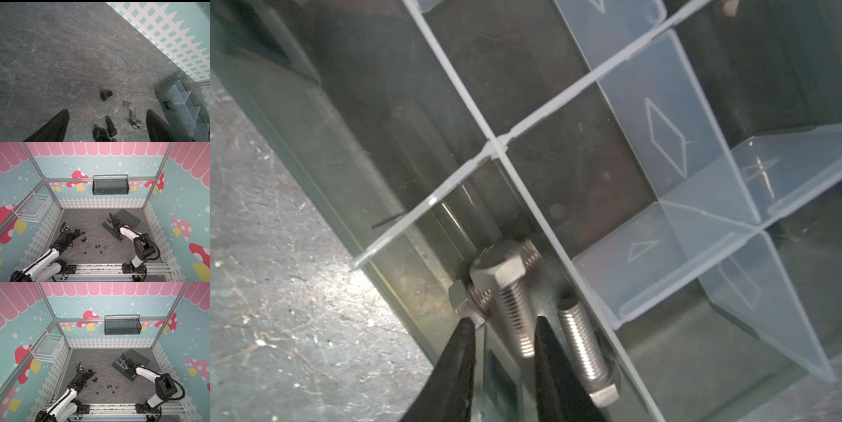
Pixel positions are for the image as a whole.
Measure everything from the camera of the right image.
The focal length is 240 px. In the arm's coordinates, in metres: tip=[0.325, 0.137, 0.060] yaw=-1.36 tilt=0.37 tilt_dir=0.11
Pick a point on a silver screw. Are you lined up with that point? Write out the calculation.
Silver screw: pixel (512, 290)
Where the gripper would land: (500, 306)
Error right in the picture: about 0.007 m
Error up in the picture: about 0.008 m
Picture right, in the arm's axes = (cos(yaw), sin(yaw)) = (cos(-1.36), sin(-1.36)) = (0.209, -0.978)
Picture up, in the arm's axes = (-sin(yaw), cos(yaw)) = (0.978, 0.209)
Move = error right * picture right + error up * picture up = 0.007 * (0.209, -0.978) + 0.008 * (0.978, 0.209) = (0.009, -0.005) m
Goal = tip + move = (0.325, 0.137) + (0.009, -0.005) = (0.334, 0.132) m
Distance to move = sqrt(0.009^2 + (-0.005)^2) = 0.010 m
Lined up (within 0.02 m)? 0.010 < 0.02, so yes
